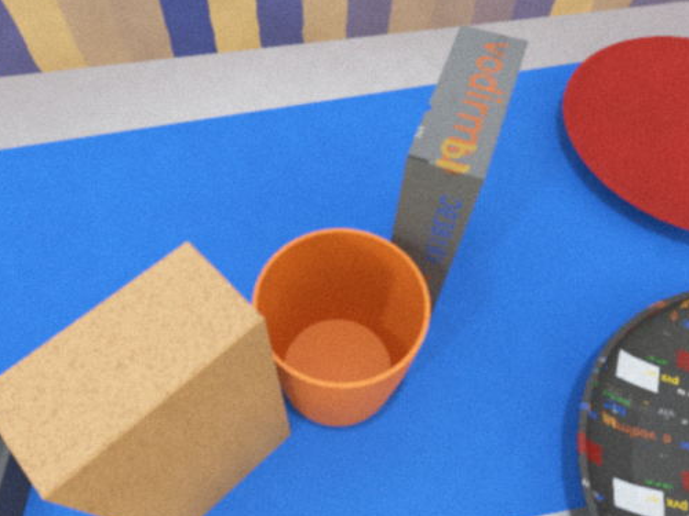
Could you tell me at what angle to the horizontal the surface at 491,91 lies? roughly 0°
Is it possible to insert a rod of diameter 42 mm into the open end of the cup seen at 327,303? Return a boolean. true
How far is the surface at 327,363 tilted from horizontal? roughly 0°
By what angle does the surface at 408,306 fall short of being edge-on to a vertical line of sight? roughly 3°
